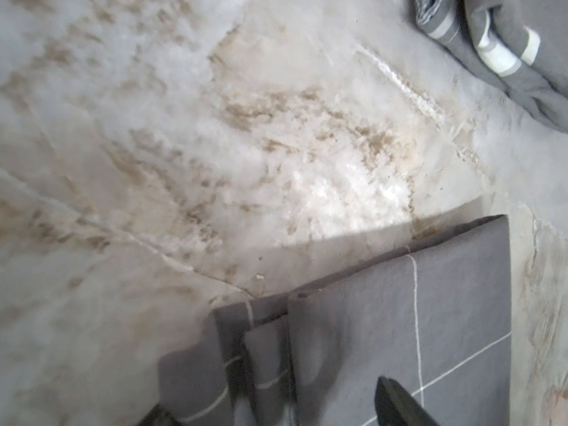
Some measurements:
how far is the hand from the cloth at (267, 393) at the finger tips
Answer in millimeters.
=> 8 millimeters
